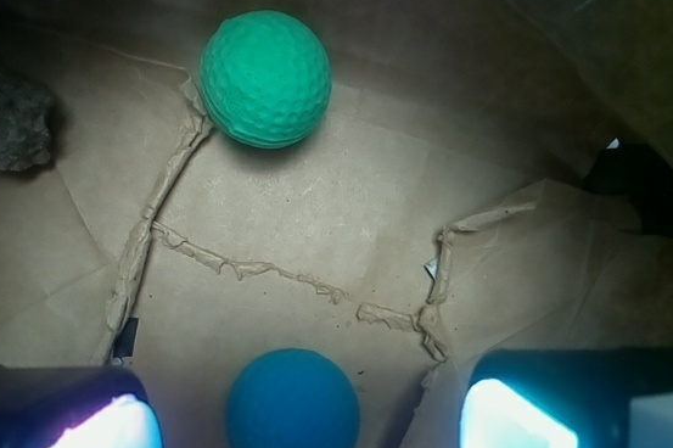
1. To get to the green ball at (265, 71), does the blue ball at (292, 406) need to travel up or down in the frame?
up
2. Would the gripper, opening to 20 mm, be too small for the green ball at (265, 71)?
yes
